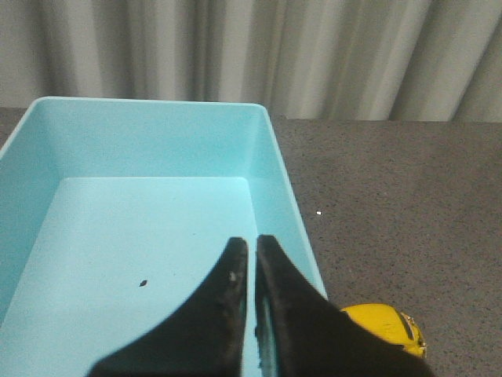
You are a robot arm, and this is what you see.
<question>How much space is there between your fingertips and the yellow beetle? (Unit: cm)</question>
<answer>24.0</answer>
